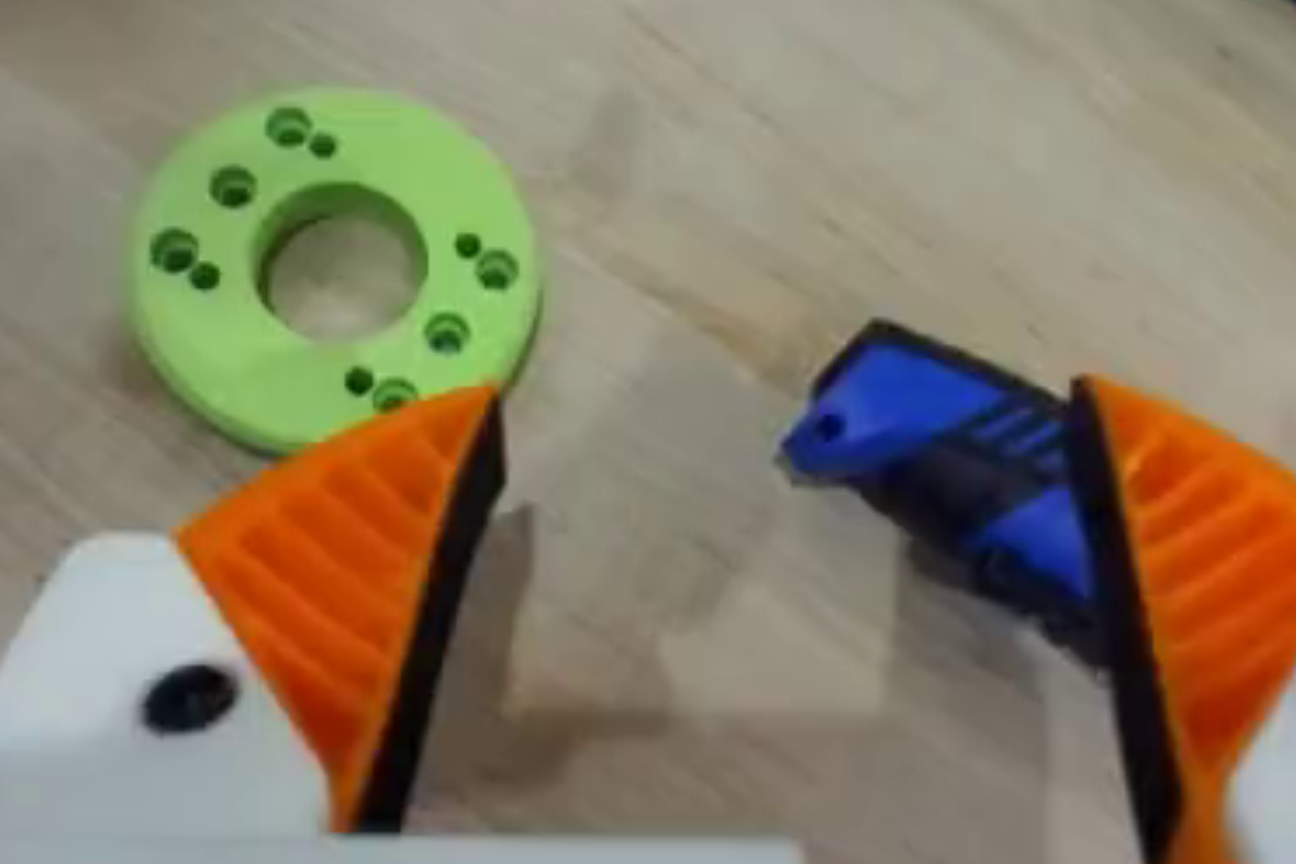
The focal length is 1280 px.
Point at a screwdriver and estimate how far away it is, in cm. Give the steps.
Location: (956, 454)
Opposite edges: (934, 558), (1041, 387)
Apparent span = sqrt((1041 - 934)^2 + (558 - 387)^2) = 202 px
Actual span: about 4.9 cm
Depth = focal length * actual span / apparent span = 1280 * 4.9 / 202 = 31.0 cm
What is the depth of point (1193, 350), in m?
0.36
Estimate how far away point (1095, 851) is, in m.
0.32
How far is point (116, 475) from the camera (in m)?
0.28
